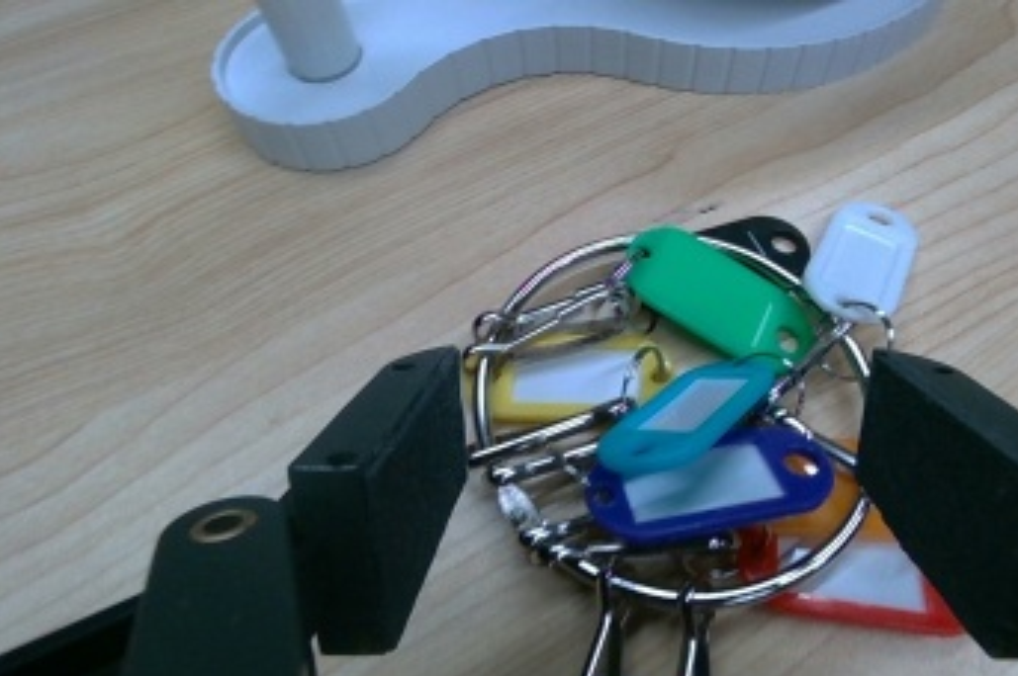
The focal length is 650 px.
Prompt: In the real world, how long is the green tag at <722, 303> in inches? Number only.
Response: 1.8

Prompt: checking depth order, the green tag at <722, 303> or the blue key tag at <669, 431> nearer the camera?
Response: blue key tag

